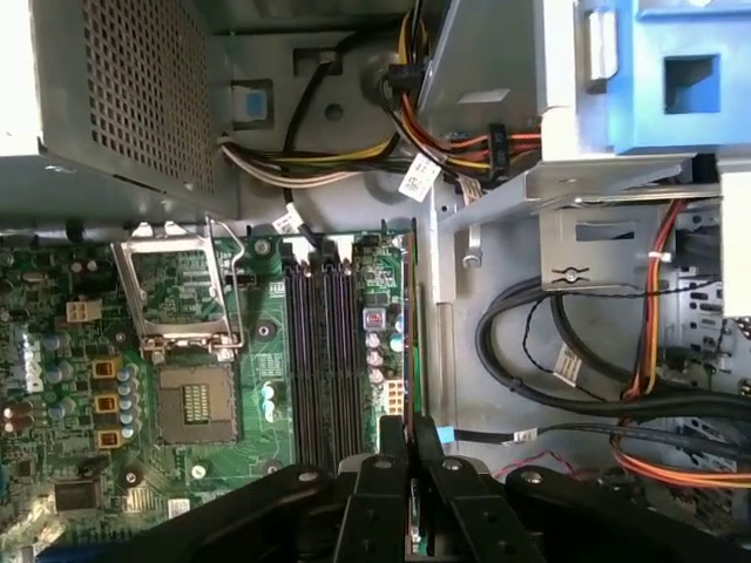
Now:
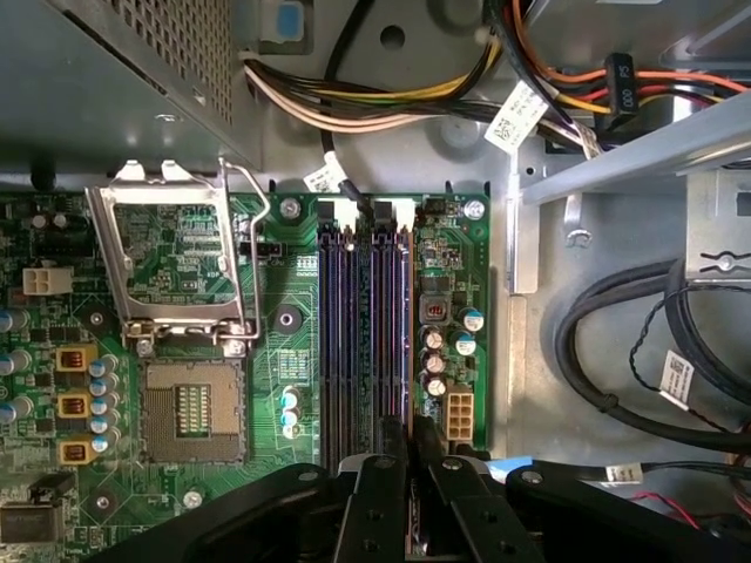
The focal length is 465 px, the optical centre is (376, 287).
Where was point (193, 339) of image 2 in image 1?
[193, 349]
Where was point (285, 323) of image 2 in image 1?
[263, 333]
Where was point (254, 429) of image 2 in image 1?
[243, 416]
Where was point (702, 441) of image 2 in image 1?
[588, 409]
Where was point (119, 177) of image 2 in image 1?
[134, 235]
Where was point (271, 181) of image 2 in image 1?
[248, 226]
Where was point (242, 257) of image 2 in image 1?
[227, 286]
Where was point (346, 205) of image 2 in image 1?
[301, 244]
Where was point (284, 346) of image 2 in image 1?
[263, 351]
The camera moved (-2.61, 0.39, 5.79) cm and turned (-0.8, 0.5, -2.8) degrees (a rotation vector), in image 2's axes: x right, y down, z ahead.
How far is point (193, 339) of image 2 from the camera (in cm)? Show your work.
In image 1: (193, 349)
Lens distortion: small
Without the rotation = (193, 349) rotated by (0.8, -0.5, 2.8) degrees = (186, 333)
Shift in x = 186 - 193 = -7 px, too small to triangulate
Depth ~ 18.0 cm
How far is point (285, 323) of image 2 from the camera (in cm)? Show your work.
In image 1: (263, 333)
Lens distortion: small
Without the rotation = (263, 333) rotated by (0.8, -0.5, 2.8) degrees = (257, 321)
Shift in x = 257 - 285 = -28 px
Pixels from centre = 257 - 376 = -119 px
Depth = (focal length * move right - pixels from centre * move ahead) / shift = (465 * (-2.61) - (-119) * 5.79) / (-28) = (-1213.65 - (-689.01)) / (-28) = -524.64 / (-28) = 18.7 cm
